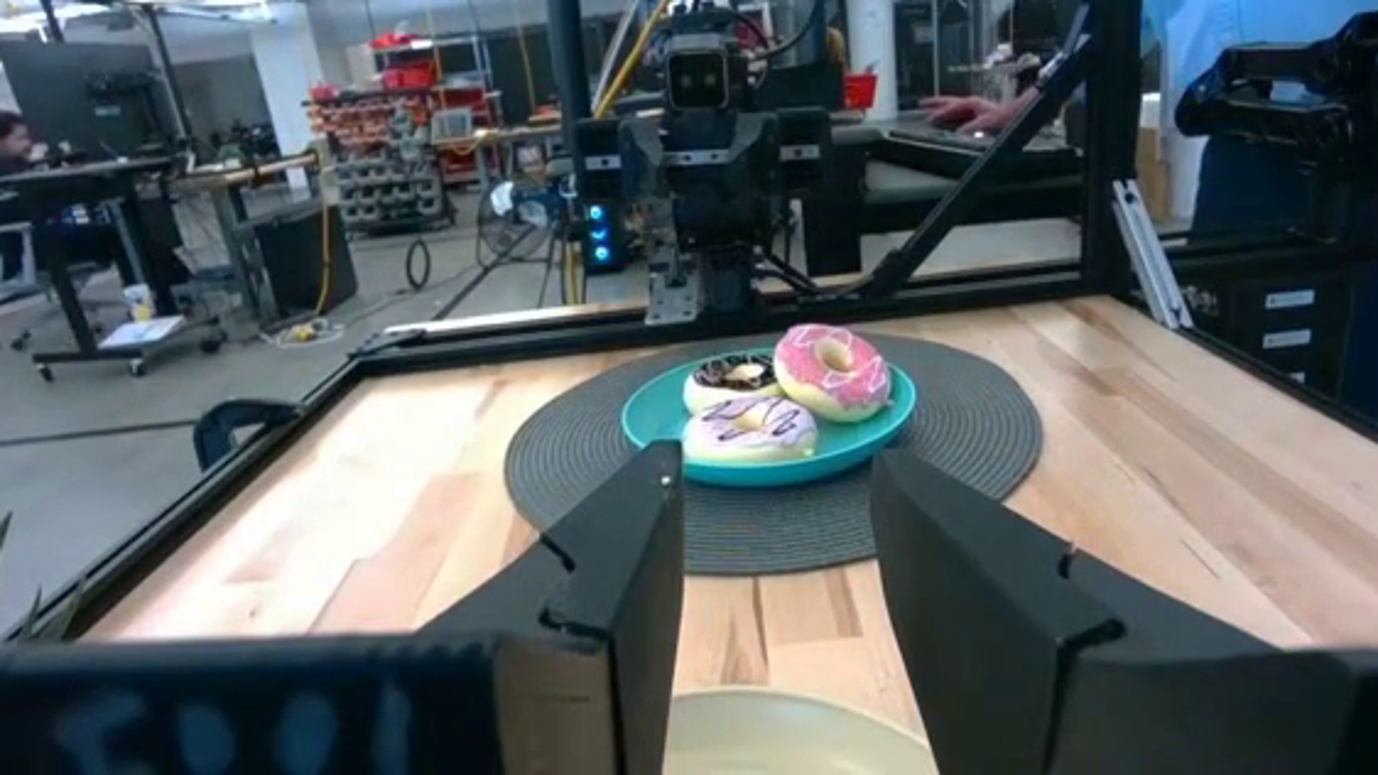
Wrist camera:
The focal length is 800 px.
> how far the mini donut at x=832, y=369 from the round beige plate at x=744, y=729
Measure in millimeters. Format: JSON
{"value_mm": 237}
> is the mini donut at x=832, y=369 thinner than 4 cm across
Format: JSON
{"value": false}
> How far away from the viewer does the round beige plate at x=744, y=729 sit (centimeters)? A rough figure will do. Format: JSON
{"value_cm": 26}
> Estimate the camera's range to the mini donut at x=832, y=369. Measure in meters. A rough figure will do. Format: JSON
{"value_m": 0.46}
